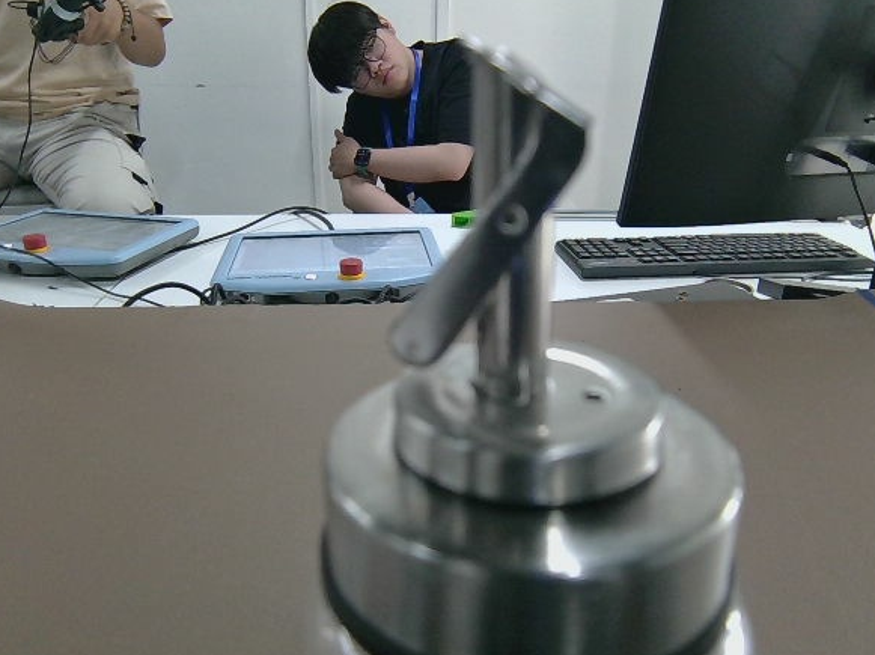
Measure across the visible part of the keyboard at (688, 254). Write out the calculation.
True size ~ 44.0 cm
Edges: (562, 257), (856, 252)
Size in pixels = sqrt((856 - 562)**2 + (257 - 252)**2) = 294 px
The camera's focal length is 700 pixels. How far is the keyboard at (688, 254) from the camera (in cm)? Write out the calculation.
Depth = focal length * true size / size in pixels = 700 * 44.0 / 294 = 104.8 cm
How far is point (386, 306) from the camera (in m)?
0.600
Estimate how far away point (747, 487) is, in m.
0.374
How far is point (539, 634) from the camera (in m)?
0.130
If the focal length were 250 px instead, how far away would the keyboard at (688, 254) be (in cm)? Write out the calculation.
Depth = focal length * true size / size in pixels = 250 * 44.0 / 294 = 37.4 cm
